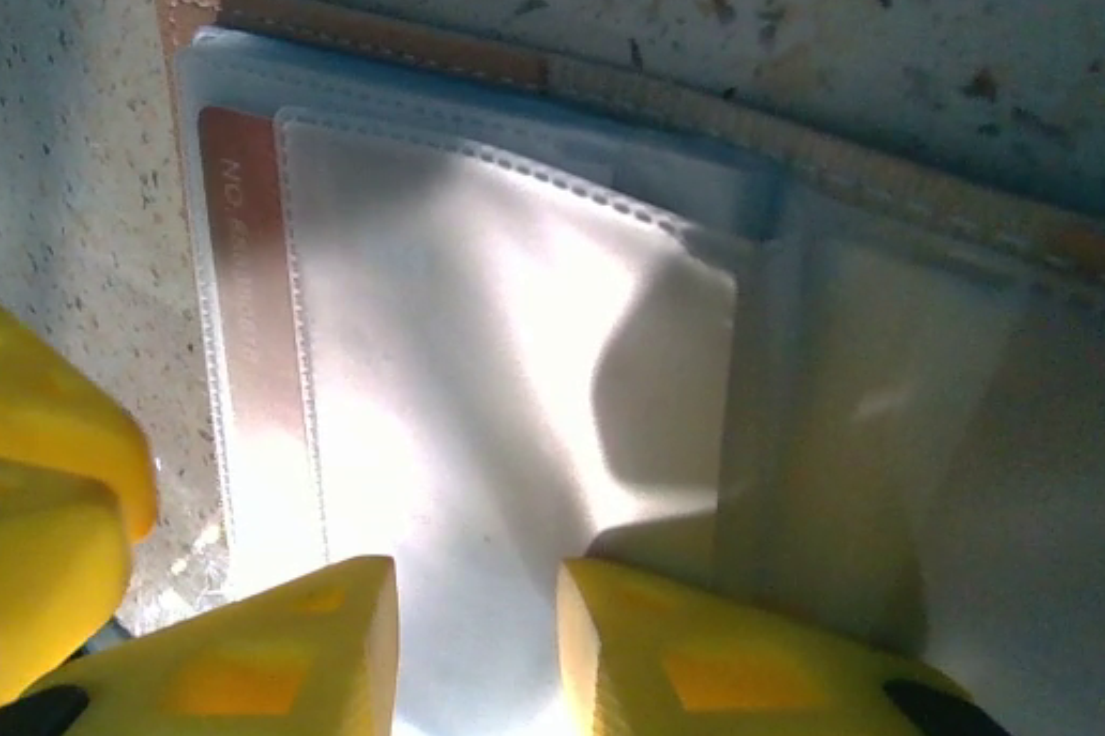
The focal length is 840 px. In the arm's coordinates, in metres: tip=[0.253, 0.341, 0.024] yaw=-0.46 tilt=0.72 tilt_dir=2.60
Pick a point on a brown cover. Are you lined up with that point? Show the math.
Brown cover: at (1061, 240)
Spot straight below the gripper: (508, 574)
Gap right in the picture ~ 0.042 m
Gap up in the picture ~ 0.049 m
Picture right, in the arm's axes = (cos(yaw), sin(yaw)) = (cos(-0.46), sin(-0.46)) = (0.896, -0.444)
Picture up, in the arm's axes = (-sin(yaw), cos(yaw)) = (0.444, 0.896)
Move = gap right * picture right + gap up * picture up = 0.042 * (0.896, -0.444) + 0.049 * (0.444, 0.896) = (0.059, 0.025) m
New position = tip + move = (0.253, 0.341) + (0.059, 0.025) = (0.312, 0.366) m
Distance to move = sqrt(0.059**2 + 0.025**2) = 0.064 m
Lined up (within 0.02 m)? 0.064 >= 0.02, so no
